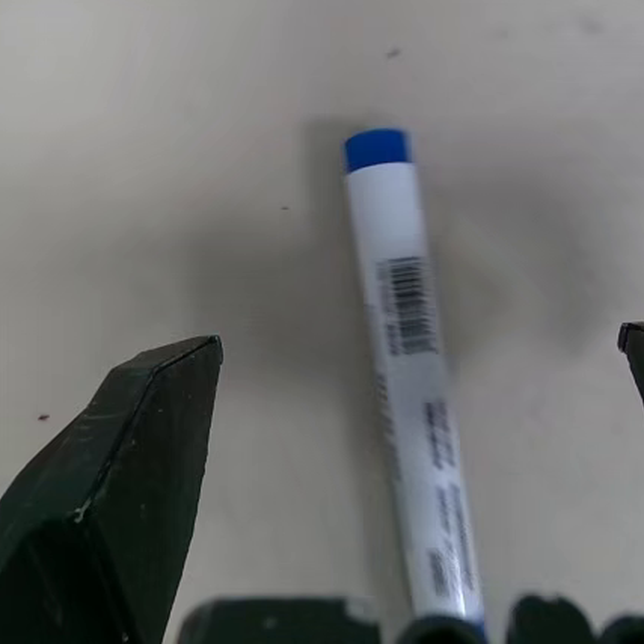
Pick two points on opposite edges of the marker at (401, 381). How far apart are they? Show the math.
True span ≈ 1.5 cm
Edge pixels: (377, 385), (447, 374)
Span in the image = sqrt((447 - 377)^2 + (385 - 374)^2) = 71 px
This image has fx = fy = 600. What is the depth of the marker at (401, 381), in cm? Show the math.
Distance = focal length * true span / span in the image = 600 * 1.5 / 71 = 12.7 cm
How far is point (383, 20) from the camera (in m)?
0.139
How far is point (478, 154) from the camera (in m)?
0.137
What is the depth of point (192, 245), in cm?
13.8
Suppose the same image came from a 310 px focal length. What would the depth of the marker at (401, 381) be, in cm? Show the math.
Distance = focal length * true span / span in the image = 310 * 1.5 / 71 = 6.5 cm
